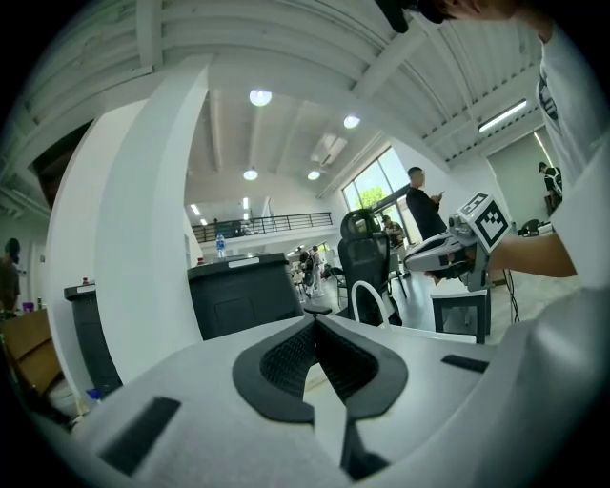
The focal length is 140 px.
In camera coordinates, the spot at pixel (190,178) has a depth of 4.4 metres.
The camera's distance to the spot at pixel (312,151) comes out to 5.2 metres.
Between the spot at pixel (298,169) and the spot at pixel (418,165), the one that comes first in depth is the spot at pixel (418,165).
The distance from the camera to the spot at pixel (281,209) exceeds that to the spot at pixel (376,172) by 1.5 metres.
